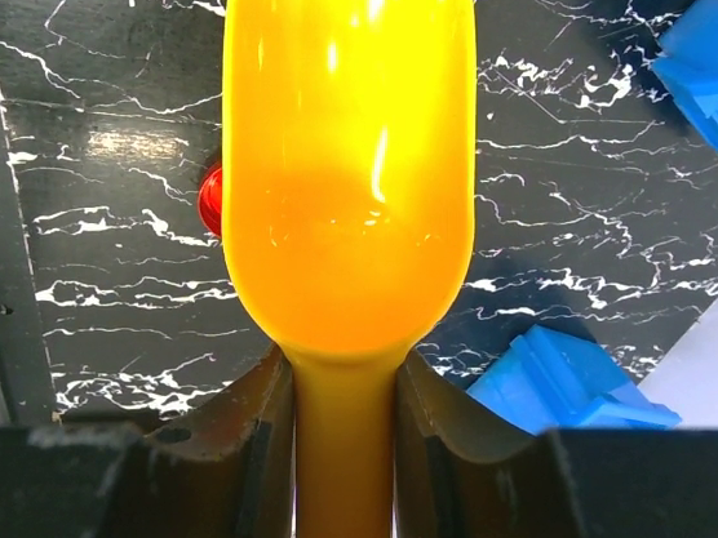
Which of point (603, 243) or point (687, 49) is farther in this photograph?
point (603, 243)

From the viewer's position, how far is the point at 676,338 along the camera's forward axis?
25.48 inches

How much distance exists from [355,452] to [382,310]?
3.3 cm

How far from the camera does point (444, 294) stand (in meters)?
0.115

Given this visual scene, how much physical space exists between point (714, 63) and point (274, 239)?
12.52 inches

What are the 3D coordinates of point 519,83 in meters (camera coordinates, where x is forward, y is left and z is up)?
(0.334, -0.106, 0.123)

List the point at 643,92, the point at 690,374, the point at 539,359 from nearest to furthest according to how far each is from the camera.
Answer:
the point at 643,92 → the point at 539,359 → the point at 690,374

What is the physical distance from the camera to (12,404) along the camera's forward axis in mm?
403

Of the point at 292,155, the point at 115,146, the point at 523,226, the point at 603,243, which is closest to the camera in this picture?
the point at 292,155

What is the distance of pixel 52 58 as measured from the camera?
24.8 centimetres

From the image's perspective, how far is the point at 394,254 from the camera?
112 millimetres

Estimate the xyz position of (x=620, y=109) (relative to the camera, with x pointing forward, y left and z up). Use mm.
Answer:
(373, -193, 118)

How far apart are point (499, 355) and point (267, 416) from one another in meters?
0.497

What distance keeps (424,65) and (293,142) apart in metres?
0.033

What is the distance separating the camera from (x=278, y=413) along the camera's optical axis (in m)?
0.094

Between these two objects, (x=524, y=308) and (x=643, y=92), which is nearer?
(x=643, y=92)

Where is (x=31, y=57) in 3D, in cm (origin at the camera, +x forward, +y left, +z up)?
(24.5, 16.3, 10.5)

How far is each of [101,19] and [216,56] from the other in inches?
2.24

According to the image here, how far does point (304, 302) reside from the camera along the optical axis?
11.2cm

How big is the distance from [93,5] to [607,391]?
500 millimetres

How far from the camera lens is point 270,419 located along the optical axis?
8.7cm

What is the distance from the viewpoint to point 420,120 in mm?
112

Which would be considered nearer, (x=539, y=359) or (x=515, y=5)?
(x=515, y=5)
